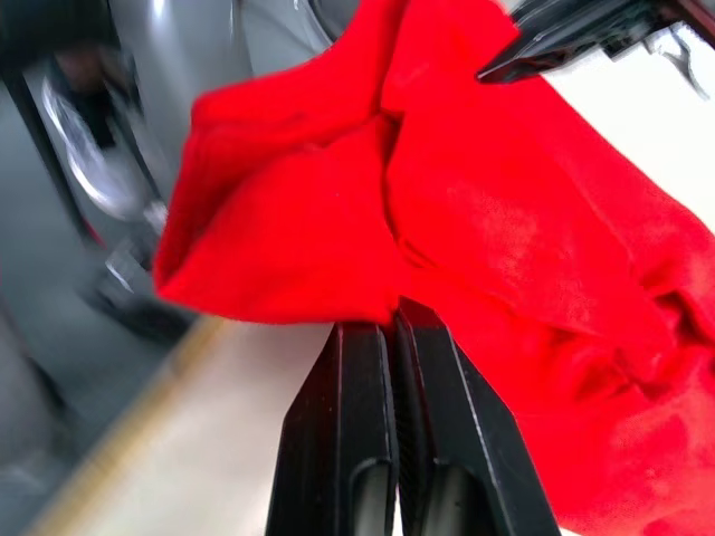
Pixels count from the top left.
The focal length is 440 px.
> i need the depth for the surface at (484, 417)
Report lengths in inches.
Its depth is about 2.5 in.
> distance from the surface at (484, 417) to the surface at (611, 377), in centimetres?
approx 10.7 cm
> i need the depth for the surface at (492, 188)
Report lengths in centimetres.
It's 12.8 cm away.
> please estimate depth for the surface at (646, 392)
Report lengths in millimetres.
I'd estimate 150 mm.
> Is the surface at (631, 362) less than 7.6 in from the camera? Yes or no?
yes
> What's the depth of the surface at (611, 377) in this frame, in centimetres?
Its depth is about 14.6 cm.
